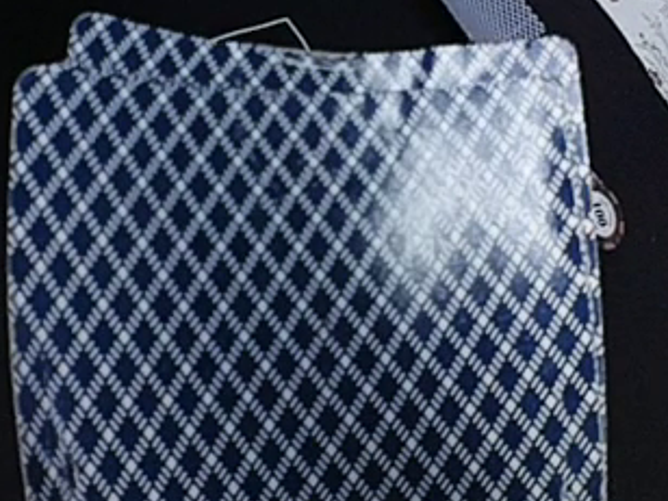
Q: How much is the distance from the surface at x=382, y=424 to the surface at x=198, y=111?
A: Around 3.4 cm
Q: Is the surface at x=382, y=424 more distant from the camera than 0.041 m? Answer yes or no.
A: Yes
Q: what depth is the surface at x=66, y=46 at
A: Around 28.1 cm
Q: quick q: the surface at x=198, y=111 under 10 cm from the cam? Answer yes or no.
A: Yes
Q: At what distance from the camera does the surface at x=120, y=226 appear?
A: Around 6.5 cm
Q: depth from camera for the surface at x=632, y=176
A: Around 41.3 cm
